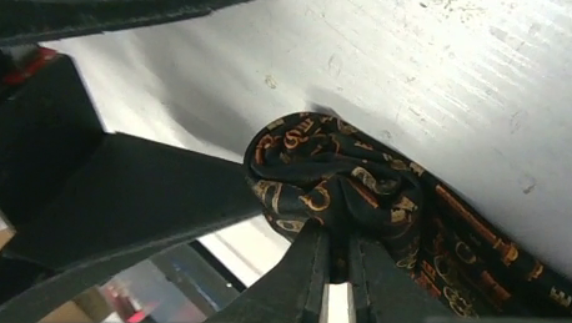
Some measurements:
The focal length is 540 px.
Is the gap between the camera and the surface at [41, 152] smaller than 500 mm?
yep
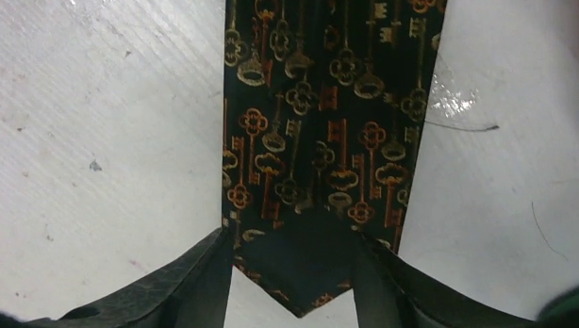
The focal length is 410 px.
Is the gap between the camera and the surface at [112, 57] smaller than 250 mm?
yep
